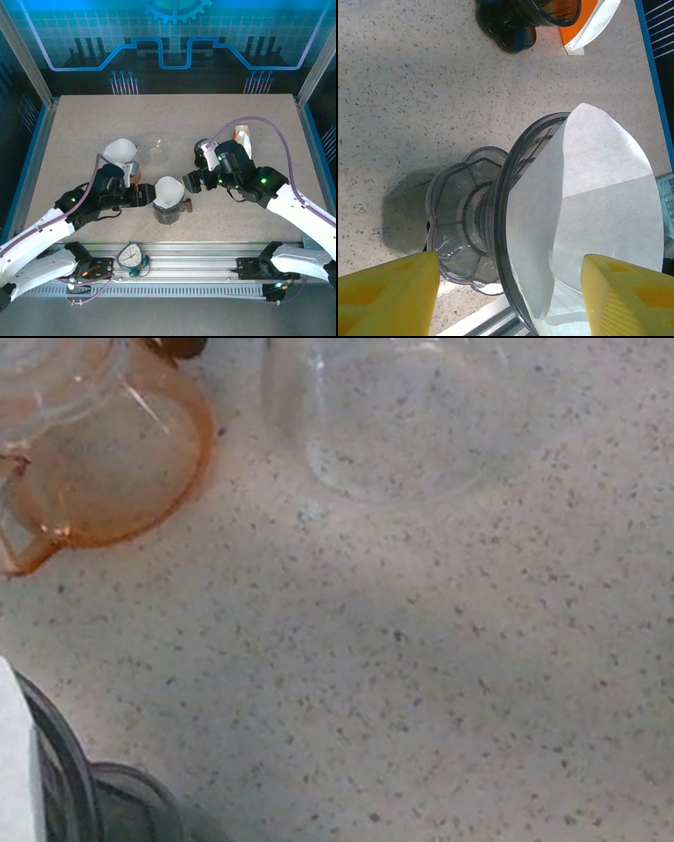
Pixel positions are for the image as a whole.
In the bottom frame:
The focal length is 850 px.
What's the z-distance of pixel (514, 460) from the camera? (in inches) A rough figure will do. About 15 inches.
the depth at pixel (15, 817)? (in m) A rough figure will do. About 0.15 metres.
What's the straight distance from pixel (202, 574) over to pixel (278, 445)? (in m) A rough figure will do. About 0.07 metres.
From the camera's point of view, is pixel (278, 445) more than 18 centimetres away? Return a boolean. True
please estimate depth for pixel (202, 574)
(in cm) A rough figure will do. About 37 centimetres.
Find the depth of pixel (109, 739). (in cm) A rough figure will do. About 35 centimetres.
